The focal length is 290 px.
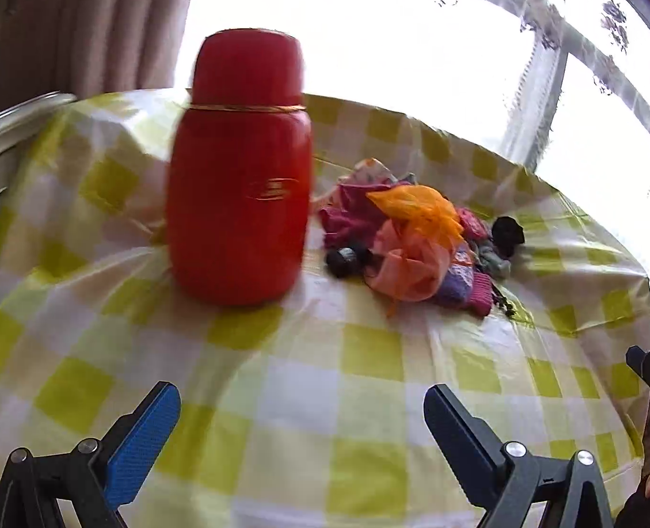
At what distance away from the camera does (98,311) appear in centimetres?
20.4

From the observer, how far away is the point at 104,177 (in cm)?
24.4

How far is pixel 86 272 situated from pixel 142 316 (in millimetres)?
85

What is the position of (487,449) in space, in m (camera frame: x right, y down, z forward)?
(0.047, 0.049, 0.060)

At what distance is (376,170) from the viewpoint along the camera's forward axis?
411 millimetres

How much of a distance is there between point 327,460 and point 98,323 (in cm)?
21.9

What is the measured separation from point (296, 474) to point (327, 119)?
0.510 meters

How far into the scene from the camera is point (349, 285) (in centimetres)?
31.0

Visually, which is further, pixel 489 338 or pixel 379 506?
pixel 489 338

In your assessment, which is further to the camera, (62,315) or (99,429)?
(62,315)

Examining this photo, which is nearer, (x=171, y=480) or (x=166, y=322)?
(x=171, y=480)

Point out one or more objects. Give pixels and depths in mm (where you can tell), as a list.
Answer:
- red flask (239, 170): 190 mm
- yellow-and-white checked cloth (354, 375): 220 mm
- bright window (401, 41)
- crumpled orange cloth (420, 207): 275 mm

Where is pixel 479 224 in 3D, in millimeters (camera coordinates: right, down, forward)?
(260, -71, 441)

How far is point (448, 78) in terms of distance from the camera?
1.537 ft

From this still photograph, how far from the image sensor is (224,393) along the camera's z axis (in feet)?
0.597

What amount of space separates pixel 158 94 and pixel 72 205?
248 millimetres

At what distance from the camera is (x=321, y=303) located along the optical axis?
0.917 ft

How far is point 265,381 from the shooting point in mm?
199
